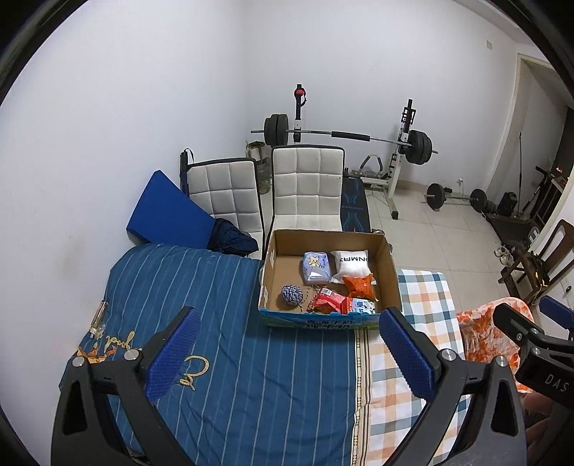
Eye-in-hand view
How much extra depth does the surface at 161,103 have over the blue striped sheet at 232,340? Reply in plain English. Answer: Seen from the camera, the surface at 161,103 lies further off than the blue striped sheet at 232,340 by about 0.187 m.
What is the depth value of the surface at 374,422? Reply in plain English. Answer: The picture puts the surface at 374,422 at a depth of 0.350 m.
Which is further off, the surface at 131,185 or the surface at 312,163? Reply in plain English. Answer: When the surface at 131,185 and the surface at 312,163 are compared by camera distance, the farther is the surface at 312,163.
